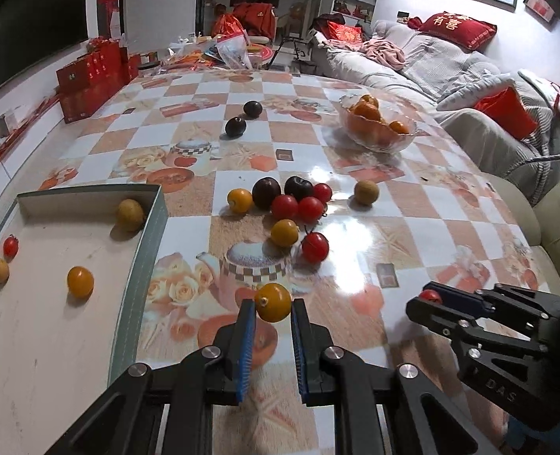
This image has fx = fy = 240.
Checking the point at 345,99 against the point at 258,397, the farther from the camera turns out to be the point at 345,99.
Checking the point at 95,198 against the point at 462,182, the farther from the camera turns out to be the point at 462,182.
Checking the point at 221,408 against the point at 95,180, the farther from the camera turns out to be the point at 95,180.
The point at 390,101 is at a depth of 19.7 in.
